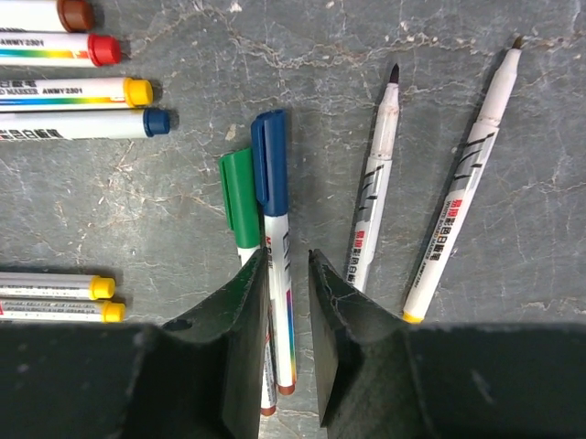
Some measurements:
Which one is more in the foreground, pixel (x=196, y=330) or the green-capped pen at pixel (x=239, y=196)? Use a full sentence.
Comparing pixel (x=196, y=330) and the green-capped pen at pixel (x=239, y=196), the smaller distance from the camera belongs to pixel (x=196, y=330).

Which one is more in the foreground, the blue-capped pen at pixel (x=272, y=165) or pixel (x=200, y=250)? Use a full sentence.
Comparing the blue-capped pen at pixel (x=272, y=165) and pixel (x=200, y=250), the smaller distance from the camera belongs to the blue-capped pen at pixel (x=272, y=165).

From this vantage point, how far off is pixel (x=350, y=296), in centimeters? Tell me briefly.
Pixel (x=350, y=296) has a depth from the camera of 9.5 cm.

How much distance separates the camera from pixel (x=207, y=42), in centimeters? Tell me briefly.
Pixel (x=207, y=42) has a depth from the camera of 13.3 cm.

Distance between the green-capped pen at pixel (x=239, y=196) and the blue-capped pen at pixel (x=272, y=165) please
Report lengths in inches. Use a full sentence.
The straight-line distance between the green-capped pen at pixel (x=239, y=196) and the blue-capped pen at pixel (x=272, y=165) is 0.7 in.

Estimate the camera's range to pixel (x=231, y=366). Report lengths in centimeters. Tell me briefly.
The range from the camera to pixel (x=231, y=366) is 5.1 cm.

